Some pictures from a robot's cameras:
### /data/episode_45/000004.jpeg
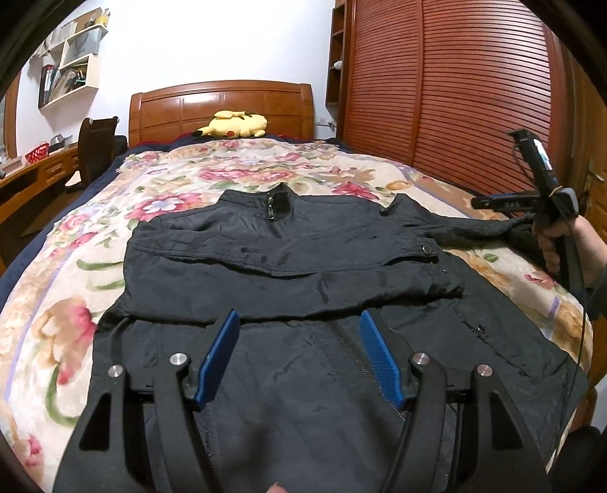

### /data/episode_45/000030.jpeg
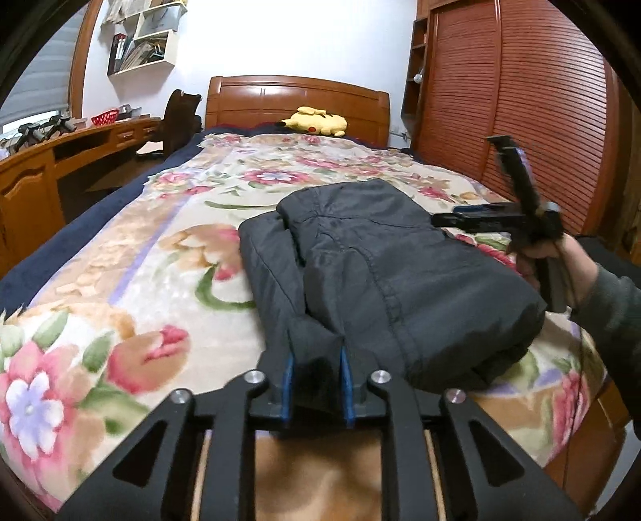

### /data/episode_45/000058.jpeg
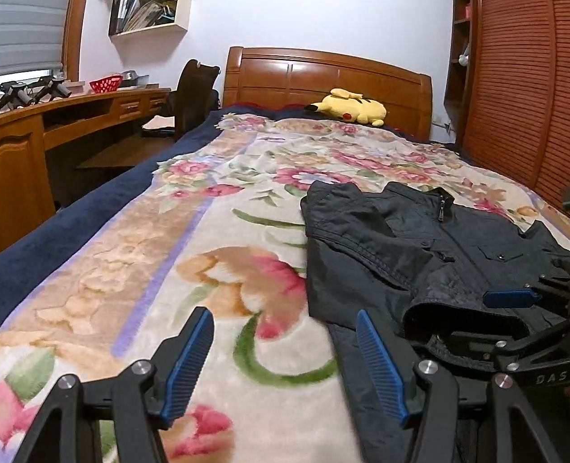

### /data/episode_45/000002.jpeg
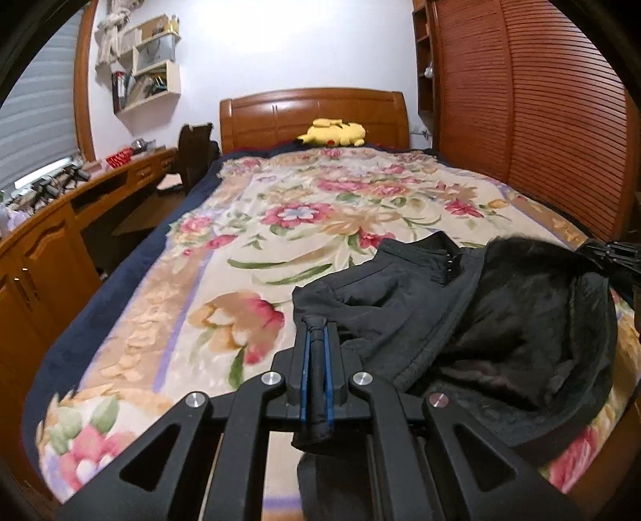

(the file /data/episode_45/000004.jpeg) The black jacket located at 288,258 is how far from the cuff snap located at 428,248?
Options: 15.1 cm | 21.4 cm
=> 21.4 cm
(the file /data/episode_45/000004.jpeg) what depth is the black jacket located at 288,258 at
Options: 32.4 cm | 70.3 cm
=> 32.4 cm
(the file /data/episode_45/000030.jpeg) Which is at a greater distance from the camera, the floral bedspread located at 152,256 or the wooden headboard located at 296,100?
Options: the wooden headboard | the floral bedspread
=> the wooden headboard
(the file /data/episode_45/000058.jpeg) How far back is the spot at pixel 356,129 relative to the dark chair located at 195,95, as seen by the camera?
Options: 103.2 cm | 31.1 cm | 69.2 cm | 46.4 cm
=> 31.1 cm
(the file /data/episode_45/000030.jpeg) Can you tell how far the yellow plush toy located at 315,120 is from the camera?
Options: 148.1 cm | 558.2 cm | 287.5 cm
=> 148.1 cm
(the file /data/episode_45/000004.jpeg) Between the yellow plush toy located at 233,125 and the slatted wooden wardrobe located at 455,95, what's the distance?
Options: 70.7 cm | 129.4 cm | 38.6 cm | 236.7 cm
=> 129.4 cm
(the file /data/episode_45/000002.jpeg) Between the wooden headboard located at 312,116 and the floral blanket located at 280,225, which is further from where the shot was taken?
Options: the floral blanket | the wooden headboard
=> the wooden headboard
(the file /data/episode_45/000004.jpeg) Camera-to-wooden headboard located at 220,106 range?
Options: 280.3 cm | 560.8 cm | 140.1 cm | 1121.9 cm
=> 140.1 cm
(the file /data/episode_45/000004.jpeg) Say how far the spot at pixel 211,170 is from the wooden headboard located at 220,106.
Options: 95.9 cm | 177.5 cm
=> 95.9 cm
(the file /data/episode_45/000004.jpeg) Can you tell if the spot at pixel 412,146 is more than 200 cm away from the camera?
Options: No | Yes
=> No
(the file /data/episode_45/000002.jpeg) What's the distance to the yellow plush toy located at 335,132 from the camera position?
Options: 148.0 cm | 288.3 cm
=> 148.0 cm
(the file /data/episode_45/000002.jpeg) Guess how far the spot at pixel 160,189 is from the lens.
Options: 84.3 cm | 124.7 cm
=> 124.7 cm
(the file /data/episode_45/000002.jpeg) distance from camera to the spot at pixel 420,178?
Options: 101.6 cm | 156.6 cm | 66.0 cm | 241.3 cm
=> 101.6 cm
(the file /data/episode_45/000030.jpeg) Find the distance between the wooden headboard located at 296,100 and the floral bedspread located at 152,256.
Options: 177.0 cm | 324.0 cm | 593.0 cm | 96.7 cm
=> 177.0 cm
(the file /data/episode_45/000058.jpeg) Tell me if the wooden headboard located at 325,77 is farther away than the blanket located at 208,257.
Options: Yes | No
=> Yes
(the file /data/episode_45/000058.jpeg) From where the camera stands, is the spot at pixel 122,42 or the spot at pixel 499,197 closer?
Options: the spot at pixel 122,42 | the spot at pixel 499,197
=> the spot at pixel 499,197
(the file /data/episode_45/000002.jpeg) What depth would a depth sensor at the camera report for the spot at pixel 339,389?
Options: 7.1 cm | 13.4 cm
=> 7.1 cm
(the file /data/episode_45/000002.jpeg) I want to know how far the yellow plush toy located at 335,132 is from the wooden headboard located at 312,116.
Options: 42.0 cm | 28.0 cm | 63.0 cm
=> 28.0 cm
